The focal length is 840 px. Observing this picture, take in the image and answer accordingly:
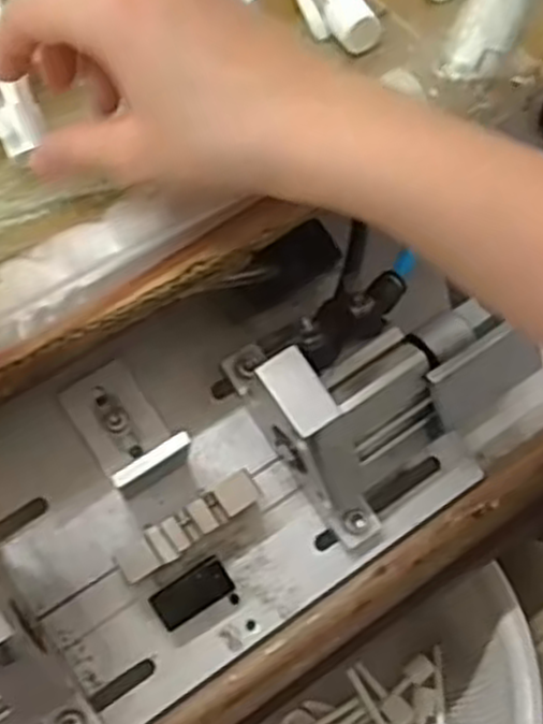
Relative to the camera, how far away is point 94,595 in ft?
1.27

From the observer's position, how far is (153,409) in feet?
1.34

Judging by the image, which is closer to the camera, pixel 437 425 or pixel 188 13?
pixel 188 13

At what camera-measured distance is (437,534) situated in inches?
16.44

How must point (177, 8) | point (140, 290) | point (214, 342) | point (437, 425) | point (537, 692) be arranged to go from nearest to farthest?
point (177, 8) → point (140, 290) → point (437, 425) → point (214, 342) → point (537, 692)

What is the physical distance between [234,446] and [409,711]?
34.1 cm

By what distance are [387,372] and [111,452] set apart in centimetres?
13.7

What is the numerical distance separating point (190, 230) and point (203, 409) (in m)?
0.11

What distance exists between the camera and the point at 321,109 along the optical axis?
0.27 metres

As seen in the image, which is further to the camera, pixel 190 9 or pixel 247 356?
pixel 247 356

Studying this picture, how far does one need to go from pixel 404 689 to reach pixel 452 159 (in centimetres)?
49.6

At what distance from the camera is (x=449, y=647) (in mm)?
648

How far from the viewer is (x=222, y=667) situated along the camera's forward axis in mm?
386

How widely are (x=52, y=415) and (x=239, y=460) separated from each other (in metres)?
0.09

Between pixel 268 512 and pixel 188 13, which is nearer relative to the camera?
pixel 188 13

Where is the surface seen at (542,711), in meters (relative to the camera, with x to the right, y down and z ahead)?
(0.178, 0.230, 0.530)

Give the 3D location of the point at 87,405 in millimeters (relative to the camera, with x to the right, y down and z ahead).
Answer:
(-88, 22, 405)

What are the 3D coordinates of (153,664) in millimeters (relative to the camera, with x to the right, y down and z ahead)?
(-54, 140, 381)

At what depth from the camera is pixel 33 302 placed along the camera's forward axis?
0.32 m

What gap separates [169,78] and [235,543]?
21.9 cm

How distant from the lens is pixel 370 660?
0.65 meters

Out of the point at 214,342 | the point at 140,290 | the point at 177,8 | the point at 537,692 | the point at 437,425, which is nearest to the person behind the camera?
the point at 177,8

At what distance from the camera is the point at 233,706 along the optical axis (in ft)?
1.28
